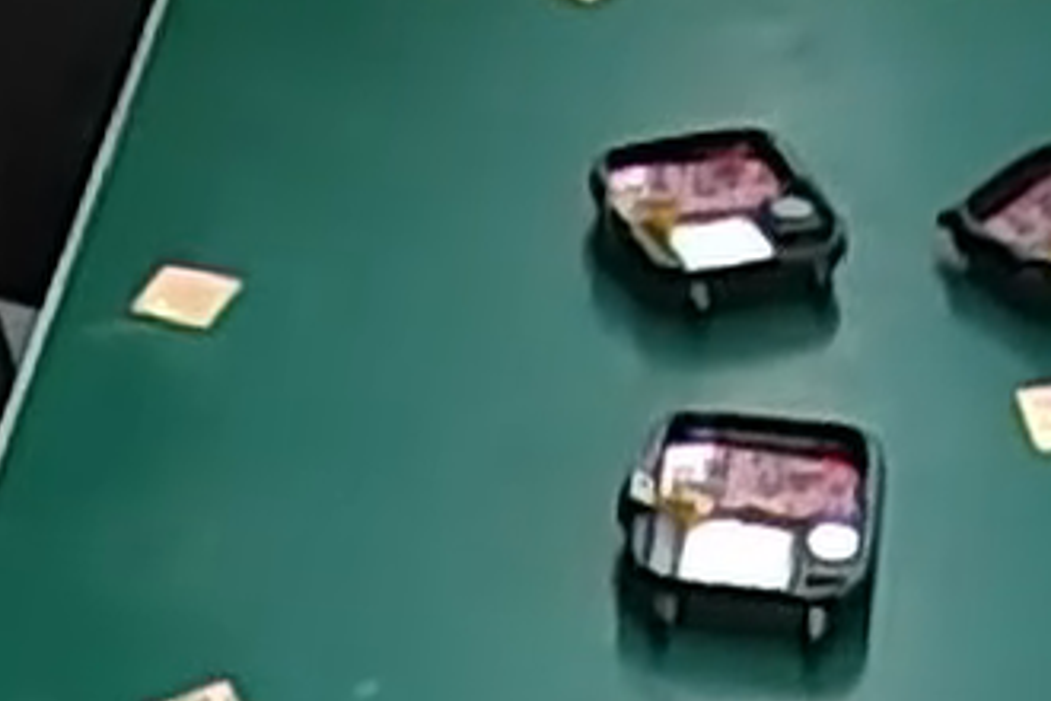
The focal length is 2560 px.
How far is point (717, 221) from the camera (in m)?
0.452
